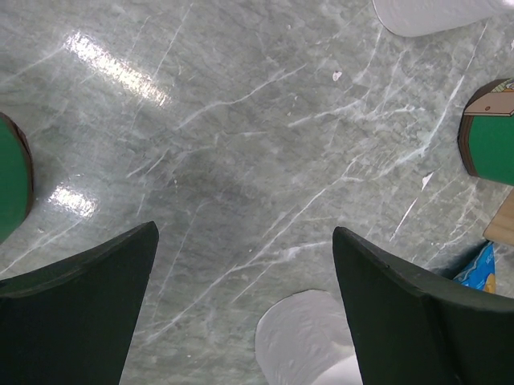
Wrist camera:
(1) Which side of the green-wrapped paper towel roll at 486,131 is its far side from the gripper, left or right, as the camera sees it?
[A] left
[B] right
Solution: [B]
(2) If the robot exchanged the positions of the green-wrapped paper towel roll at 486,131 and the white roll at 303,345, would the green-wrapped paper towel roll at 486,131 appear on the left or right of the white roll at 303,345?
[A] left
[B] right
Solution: [A]
